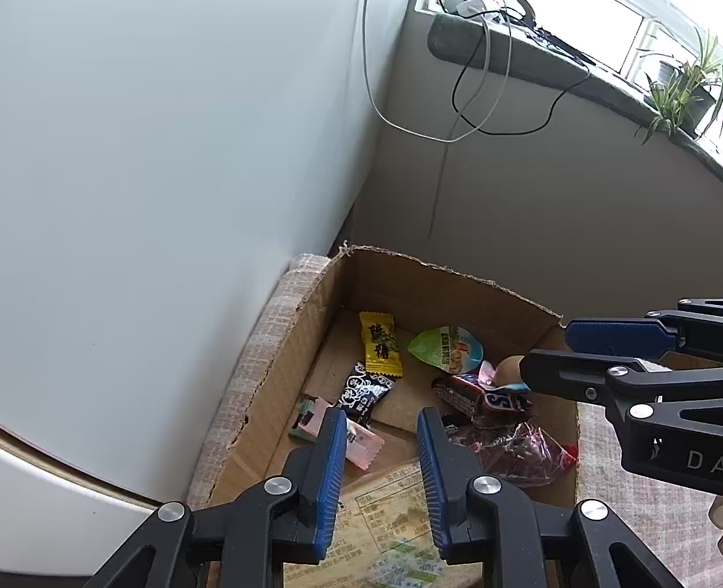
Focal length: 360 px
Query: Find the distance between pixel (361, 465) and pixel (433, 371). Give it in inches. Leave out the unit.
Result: 3.5
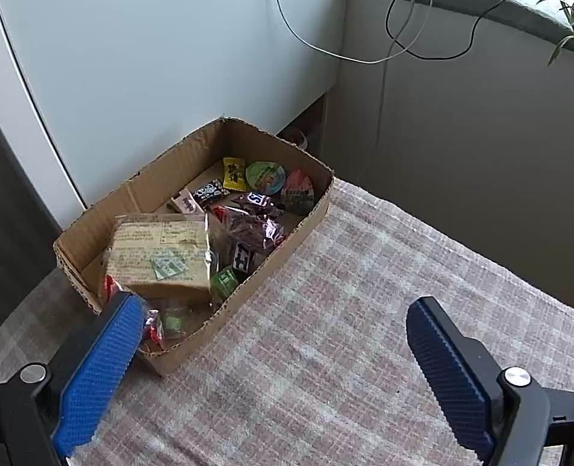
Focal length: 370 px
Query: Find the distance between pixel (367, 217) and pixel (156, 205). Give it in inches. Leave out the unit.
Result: 9.7
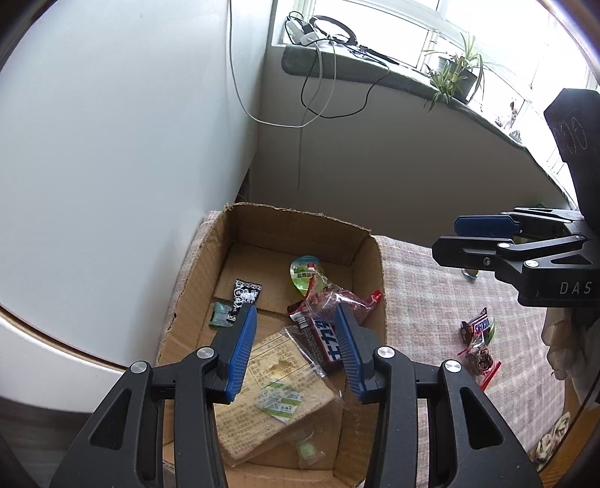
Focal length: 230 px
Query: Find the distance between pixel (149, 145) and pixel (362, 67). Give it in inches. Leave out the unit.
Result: 20.3
